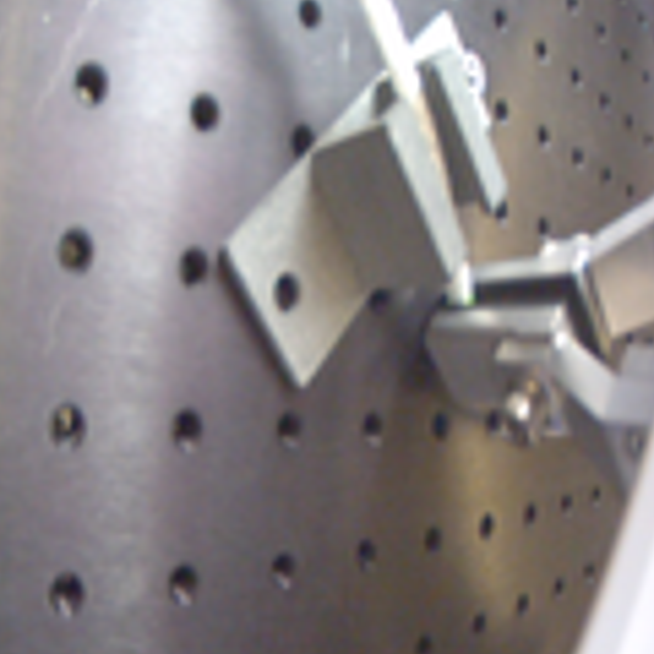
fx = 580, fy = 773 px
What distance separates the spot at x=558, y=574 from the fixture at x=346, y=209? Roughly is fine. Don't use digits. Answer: one hundred forty-five millimetres
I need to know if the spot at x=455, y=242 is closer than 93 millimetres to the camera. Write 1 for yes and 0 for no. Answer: 0
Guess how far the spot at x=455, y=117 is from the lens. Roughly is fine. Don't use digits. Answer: one hundred twenty millimetres
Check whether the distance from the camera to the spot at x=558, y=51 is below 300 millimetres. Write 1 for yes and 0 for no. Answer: 1
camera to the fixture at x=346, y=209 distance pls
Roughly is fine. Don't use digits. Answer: one hundred twenty-seven millimetres
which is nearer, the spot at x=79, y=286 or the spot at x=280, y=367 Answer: the spot at x=79, y=286
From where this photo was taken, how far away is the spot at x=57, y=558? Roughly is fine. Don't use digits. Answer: ninety-eight millimetres
